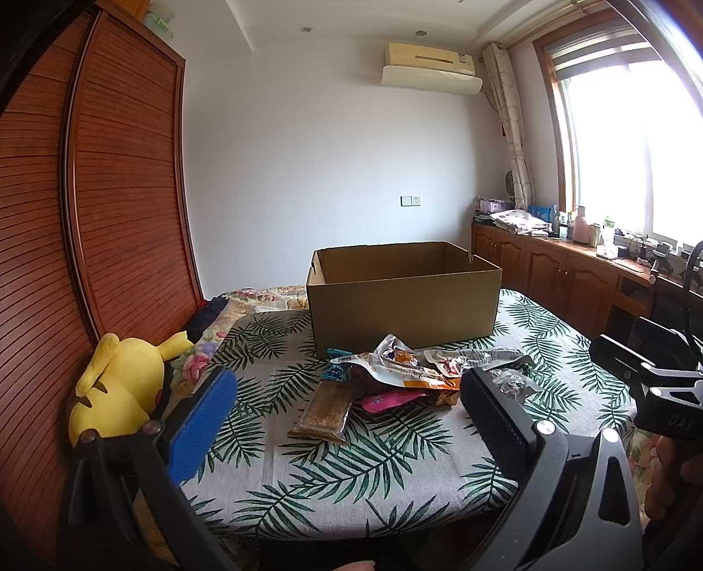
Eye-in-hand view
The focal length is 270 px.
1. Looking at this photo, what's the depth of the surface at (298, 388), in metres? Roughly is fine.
The surface at (298, 388) sits about 0.34 metres away.
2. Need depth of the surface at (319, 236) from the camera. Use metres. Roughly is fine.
2.16 metres.
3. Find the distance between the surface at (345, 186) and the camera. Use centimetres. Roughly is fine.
About 203 centimetres.
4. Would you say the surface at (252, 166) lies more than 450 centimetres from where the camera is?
No.
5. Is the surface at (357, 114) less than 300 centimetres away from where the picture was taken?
Yes.
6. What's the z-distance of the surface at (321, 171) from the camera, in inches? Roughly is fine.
About 78 inches.
